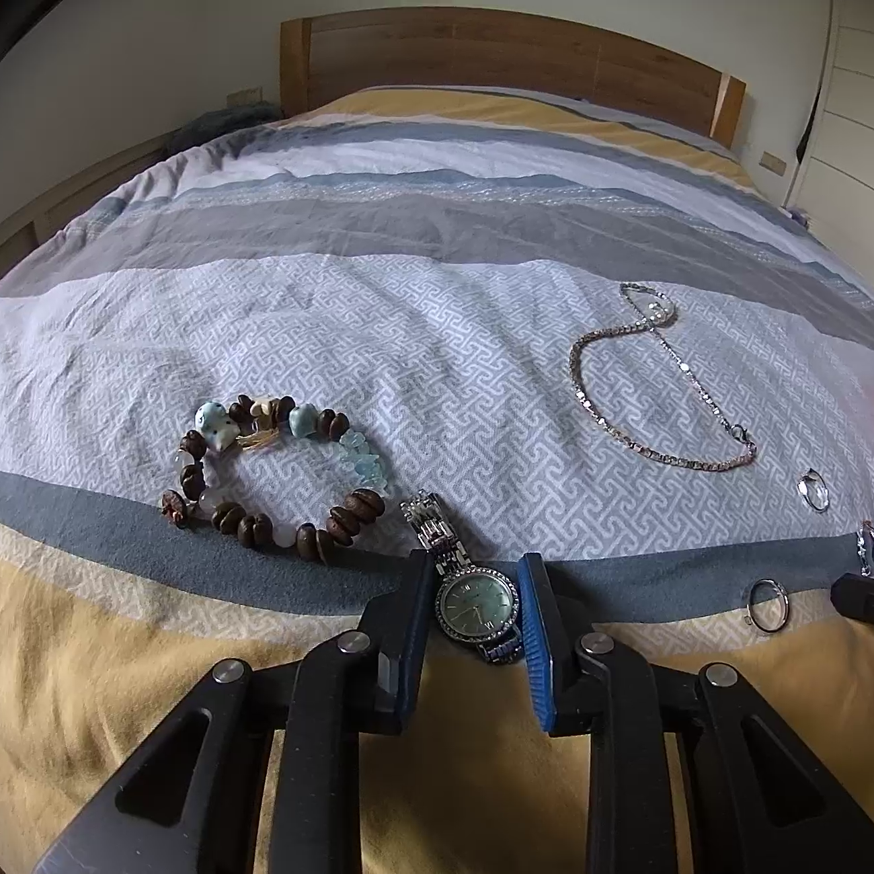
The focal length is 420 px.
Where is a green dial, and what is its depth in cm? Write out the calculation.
Pixel: (479, 602)
Endpoints: (445, 624), (509, 587)
Size in the image = √((509 − 445)² + (624 − 587)²) = 74 px
Physical size ≈ 1.9 cm
Depth = focal length × physical size ÷ size in the image = 420 × 1.9 ÷ 74 = 10.8 cm
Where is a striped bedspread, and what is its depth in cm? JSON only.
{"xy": [404, 259], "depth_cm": 22.1}
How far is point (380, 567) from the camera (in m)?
0.11
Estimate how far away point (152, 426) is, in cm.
12.2
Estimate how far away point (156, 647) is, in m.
0.08
